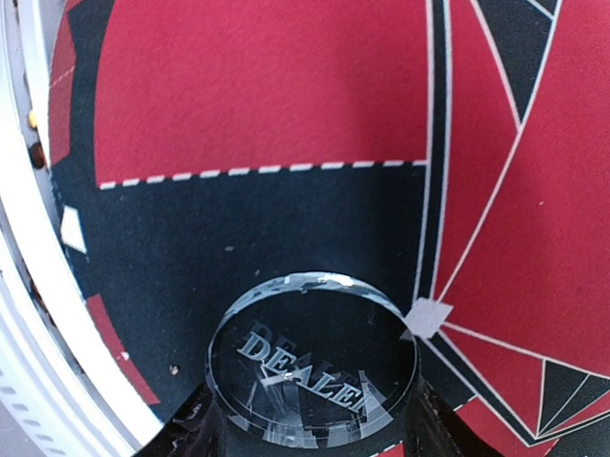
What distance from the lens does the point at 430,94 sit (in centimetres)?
7.3

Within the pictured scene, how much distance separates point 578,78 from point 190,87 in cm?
11.3

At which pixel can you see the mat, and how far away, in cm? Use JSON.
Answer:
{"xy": [247, 238], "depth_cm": 8.2}

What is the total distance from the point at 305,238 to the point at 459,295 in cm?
4.8

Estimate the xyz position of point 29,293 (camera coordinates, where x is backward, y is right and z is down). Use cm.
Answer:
(-9.2, -10.4, 2.5)

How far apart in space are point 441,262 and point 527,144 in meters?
0.04

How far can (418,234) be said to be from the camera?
0.08 m

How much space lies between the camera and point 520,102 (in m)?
0.07

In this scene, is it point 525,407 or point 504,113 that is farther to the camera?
point 525,407

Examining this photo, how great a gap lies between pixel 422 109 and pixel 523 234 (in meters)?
0.05

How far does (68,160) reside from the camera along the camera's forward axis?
0.250ft

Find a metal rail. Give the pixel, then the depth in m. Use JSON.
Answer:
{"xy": [35, 315], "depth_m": 0.092}

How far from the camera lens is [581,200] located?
79 millimetres

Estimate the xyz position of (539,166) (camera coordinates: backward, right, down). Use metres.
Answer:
(-0.077, 0.068, -0.018)

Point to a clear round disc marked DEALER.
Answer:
(314,368)

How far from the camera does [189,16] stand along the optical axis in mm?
67

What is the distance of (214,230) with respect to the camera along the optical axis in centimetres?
8.2

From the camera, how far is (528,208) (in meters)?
0.08
